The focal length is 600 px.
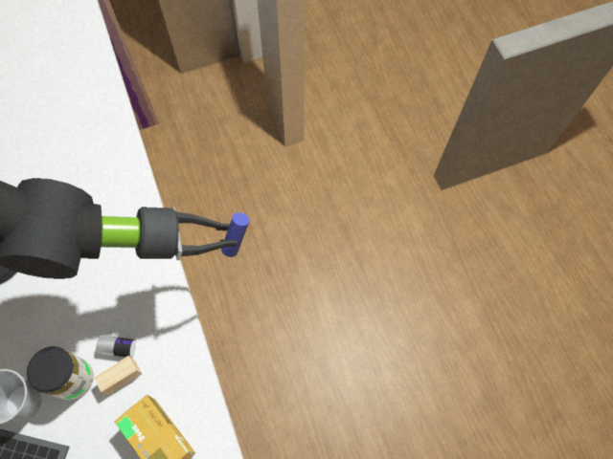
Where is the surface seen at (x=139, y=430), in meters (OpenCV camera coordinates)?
(-0.269, 0.325, 0.975)

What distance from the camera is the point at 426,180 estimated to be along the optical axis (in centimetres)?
225.4

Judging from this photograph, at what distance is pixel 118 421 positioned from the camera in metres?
0.980

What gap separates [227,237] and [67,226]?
24.3 centimetres

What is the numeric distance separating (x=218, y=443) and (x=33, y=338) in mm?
389

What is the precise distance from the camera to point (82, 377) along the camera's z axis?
1.015m

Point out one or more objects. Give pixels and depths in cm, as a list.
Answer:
- cylinder (236, 233): 94.7 cm
- can (59, 373): 96.4 cm

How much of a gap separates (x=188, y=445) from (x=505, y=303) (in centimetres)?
139.1

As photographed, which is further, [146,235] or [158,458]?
[158,458]

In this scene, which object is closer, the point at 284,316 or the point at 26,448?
the point at 26,448

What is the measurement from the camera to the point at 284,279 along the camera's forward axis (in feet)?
6.910

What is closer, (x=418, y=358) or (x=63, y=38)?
(x=63, y=38)

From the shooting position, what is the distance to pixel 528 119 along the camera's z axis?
193.3cm

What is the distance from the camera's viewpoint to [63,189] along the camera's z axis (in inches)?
32.81

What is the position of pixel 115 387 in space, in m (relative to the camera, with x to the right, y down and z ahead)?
(-0.331, 0.274, 1.047)

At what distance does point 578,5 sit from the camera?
101.21 inches

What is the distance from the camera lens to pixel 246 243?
2157 millimetres

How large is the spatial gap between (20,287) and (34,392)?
21.6 centimetres
